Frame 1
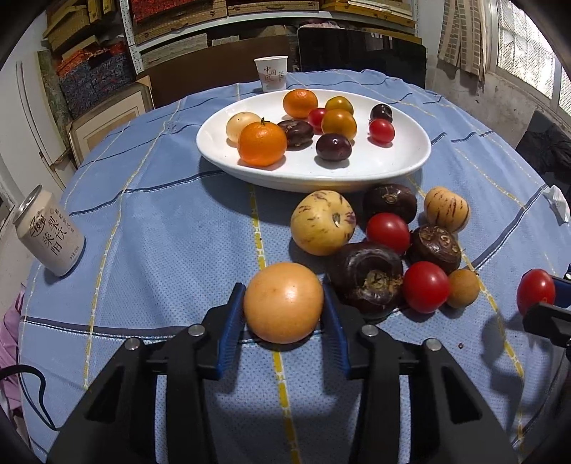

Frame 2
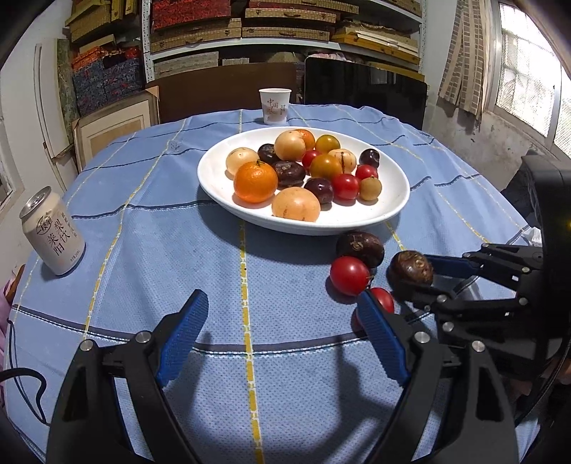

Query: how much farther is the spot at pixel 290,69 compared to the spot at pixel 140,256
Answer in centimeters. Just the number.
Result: 84.8
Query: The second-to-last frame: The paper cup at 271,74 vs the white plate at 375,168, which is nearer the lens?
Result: white plate
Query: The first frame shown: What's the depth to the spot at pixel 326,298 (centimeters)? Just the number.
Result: 10.4
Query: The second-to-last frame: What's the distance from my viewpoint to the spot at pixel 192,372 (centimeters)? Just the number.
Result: 5.6
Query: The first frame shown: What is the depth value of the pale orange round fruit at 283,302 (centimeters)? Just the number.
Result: 9.8
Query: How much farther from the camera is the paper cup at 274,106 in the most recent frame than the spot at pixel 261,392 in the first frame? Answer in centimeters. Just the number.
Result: 33.1
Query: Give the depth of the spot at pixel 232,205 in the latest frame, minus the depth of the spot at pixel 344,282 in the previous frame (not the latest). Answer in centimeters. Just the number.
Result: 6.6
